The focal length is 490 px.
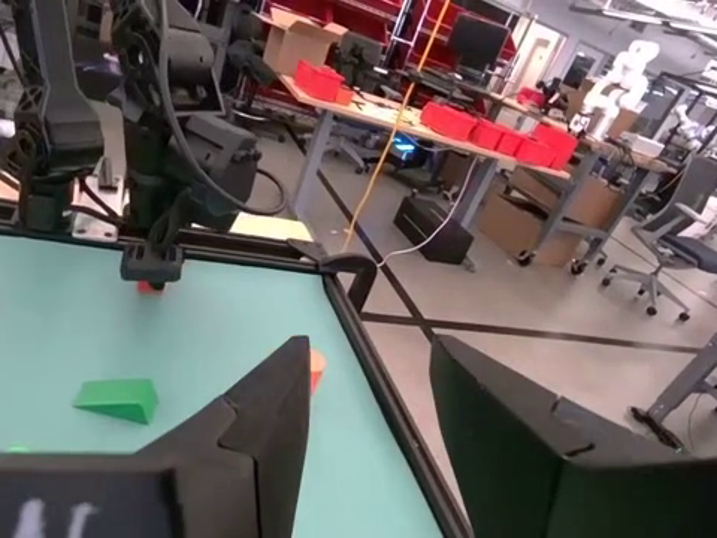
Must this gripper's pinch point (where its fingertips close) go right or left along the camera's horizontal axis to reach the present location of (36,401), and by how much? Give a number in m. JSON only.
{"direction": "left", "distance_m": 0.259}

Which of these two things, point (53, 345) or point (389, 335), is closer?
point (53, 345)

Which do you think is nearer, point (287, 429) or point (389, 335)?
point (287, 429)

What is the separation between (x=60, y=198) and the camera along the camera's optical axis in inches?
20.30

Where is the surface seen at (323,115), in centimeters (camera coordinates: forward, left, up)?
(248.3, 18.5, 79.0)

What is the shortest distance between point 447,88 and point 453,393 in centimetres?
354.9

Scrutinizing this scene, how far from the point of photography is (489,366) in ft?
0.288

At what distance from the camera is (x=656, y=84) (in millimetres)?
4267

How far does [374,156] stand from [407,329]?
1971 millimetres

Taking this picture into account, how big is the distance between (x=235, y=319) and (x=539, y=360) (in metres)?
2.215

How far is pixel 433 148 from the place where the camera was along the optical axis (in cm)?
388.2

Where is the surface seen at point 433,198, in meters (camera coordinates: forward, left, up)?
(3.612, -0.549, 0.523)

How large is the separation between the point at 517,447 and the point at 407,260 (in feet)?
9.243

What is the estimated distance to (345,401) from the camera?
1.617 ft

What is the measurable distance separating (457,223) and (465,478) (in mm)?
3005

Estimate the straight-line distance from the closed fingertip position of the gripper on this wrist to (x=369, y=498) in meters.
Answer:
0.346

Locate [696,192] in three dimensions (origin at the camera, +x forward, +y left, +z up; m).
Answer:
(3.352, -2.244, 0.512)

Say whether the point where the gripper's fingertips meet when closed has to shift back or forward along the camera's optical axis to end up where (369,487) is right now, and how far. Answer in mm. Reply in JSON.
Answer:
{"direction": "forward", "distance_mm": 307}

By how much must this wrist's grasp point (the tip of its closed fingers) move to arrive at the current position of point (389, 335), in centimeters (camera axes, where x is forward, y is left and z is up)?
(206.4, -13.0, -27.8)

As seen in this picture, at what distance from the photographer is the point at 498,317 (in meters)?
2.675

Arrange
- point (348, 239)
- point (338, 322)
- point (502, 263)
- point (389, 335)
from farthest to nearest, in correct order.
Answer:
point (502, 263), point (348, 239), point (389, 335), point (338, 322)

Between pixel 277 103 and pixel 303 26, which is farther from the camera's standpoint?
pixel 277 103

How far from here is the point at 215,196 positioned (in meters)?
0.416

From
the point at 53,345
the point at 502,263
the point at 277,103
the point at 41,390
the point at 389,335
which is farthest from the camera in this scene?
the point at 277,103

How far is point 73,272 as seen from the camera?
496 millimetres

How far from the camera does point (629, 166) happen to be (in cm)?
324.8

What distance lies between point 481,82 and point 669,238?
1.693m
